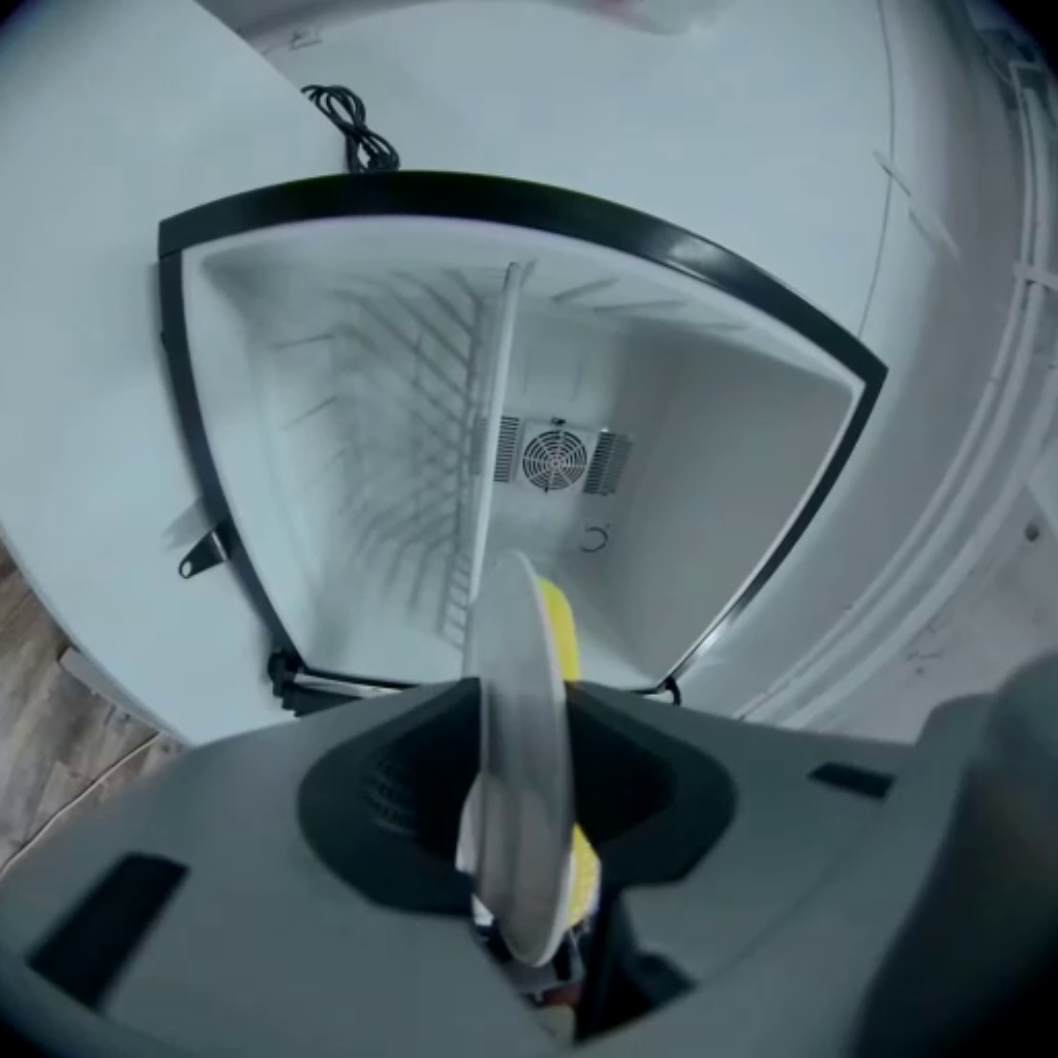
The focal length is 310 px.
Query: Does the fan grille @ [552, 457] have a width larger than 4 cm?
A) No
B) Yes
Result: B
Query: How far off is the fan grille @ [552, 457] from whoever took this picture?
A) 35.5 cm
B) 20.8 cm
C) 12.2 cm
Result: A
